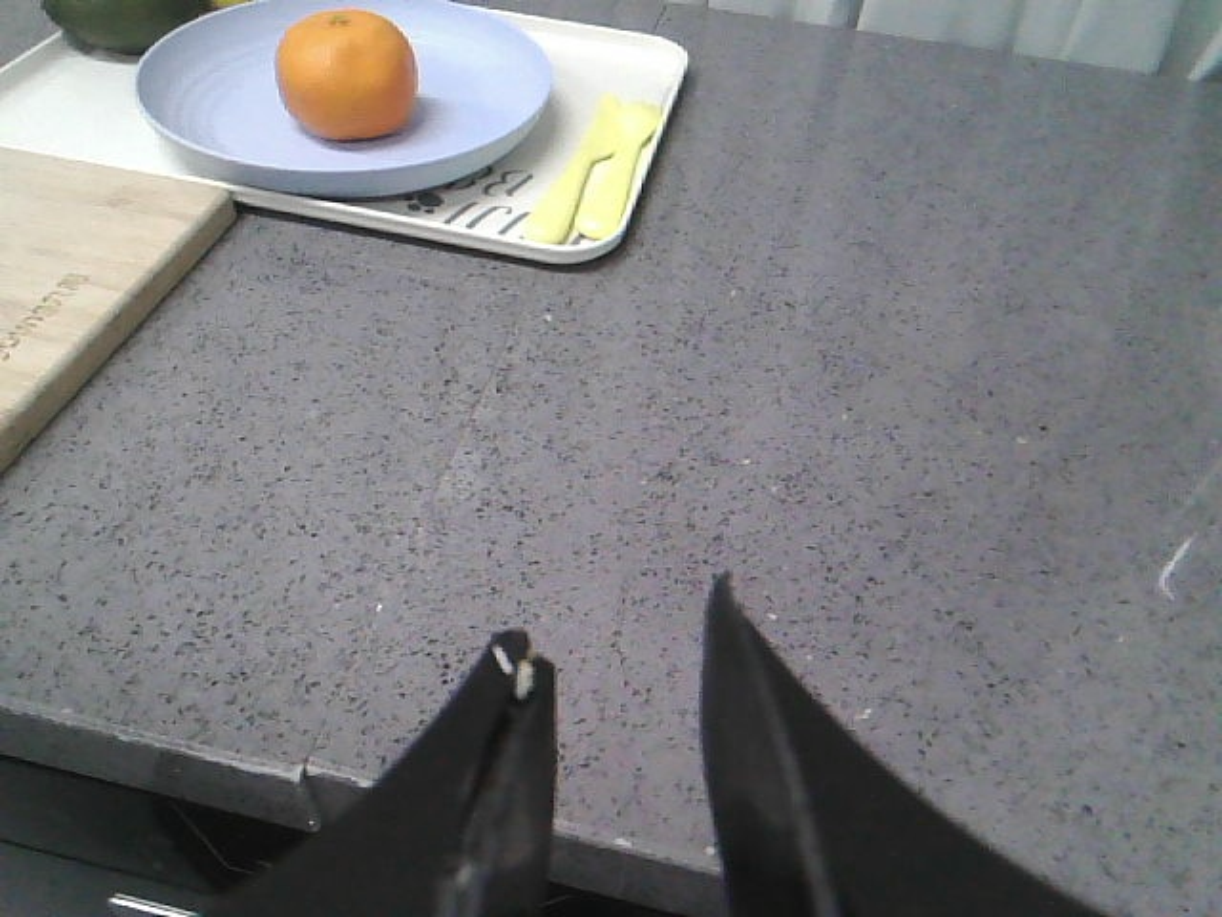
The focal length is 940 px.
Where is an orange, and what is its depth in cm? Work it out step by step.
Location: (346, 62)
Edges: (277, 75), (417, 75)
Size in the image = 417 − 277 = 140 px
Real size ≈ 7.2 cm
Depth = focal length × real size ÷ size in the image = 940 × 7.2 ÷ 140 = 48.3 cm
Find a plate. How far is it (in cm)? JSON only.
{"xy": [205, 81], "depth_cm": 56.6}
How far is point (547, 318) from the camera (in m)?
0.435
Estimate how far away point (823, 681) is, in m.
0.309
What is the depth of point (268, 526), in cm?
34.3
